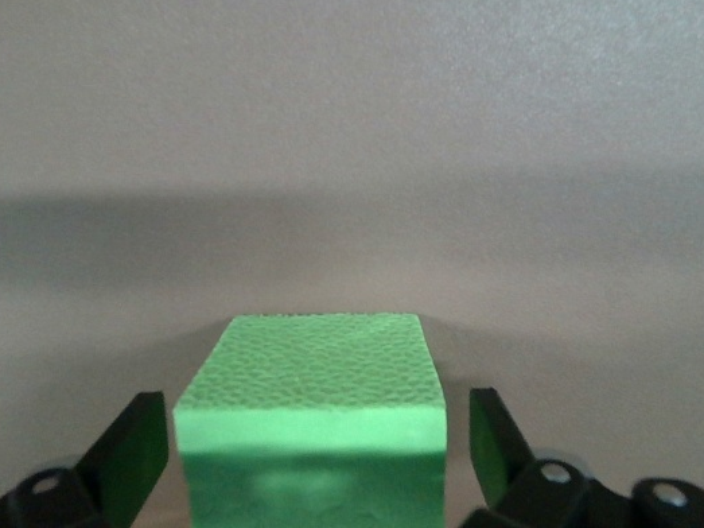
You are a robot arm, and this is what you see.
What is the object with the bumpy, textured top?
A green foam block
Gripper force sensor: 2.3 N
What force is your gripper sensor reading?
2.3 N
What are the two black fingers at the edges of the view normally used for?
Gripping and holding objects
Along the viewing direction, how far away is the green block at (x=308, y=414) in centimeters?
11.4 cm
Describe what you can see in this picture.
A green block with a textured top sits between the two black fingers of your gripper, on a plain greyish surface crossed by soft shadows.
